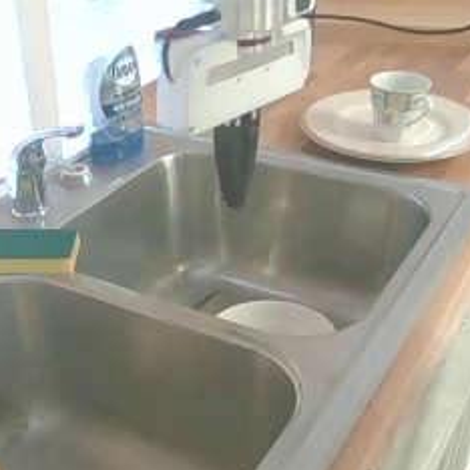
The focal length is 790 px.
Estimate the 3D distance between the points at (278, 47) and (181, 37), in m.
0.13
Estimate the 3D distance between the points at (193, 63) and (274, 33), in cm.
11.8
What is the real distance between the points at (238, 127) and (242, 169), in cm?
4.5
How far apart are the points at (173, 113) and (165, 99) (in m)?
0.01
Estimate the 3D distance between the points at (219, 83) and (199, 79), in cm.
3.0
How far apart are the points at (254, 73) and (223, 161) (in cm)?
8.9
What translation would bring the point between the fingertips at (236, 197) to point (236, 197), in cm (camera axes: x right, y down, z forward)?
-0.1, 0.1, -1.2
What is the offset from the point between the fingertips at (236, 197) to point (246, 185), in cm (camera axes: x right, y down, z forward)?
0.9, -1.0, -1.3
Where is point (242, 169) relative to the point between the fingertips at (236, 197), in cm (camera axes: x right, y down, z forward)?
0.4, -2.4, -2.7
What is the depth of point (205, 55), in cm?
66.7
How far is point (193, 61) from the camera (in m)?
0.66
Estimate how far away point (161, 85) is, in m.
0.68
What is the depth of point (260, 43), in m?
0.70
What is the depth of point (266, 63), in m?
0.74
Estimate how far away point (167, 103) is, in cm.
67.8
